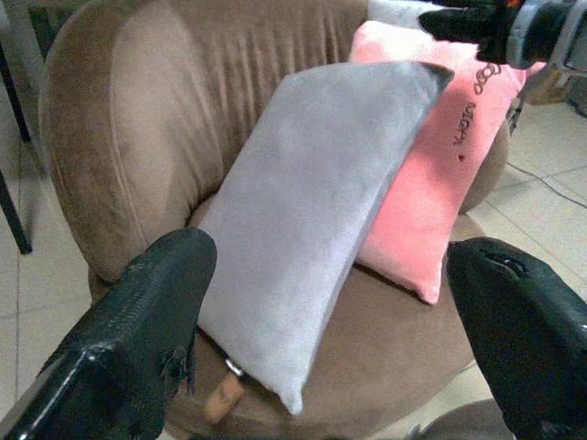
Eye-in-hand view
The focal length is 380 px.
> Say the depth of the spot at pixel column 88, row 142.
435 mm.
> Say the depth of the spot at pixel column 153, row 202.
496 mm.
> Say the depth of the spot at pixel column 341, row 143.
449 mm.
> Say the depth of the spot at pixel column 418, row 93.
436 mm.
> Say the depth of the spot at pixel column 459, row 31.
372 mm.
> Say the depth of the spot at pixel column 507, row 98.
494 mm.
